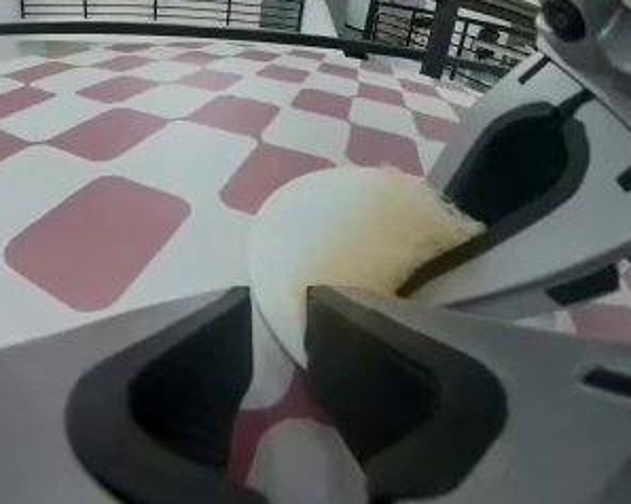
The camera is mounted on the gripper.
### Work out how far the red-and-white checked cloth at column 89, row 234 is from the camera's viewpoint. Answer in centimetres.
It's roughly 13.9 cm from the lens.

### Work out how far the spot at pixel column 189, row 333 is from the camera's viewpoint. Answer in centimetres.
It's roughly 7.8 cm from the lens.

### Work out how far the spot at pixel column 217, row 261 is from the camera's viewpoint. Answer in centimetres.
It's roughly 14.9 cm from the lens.

### Work out how far the spot at pixel column 443, row 162 is from the camera's viewpoint. Answer in centimetres.
It's roughly 14.1 cm from the lens.

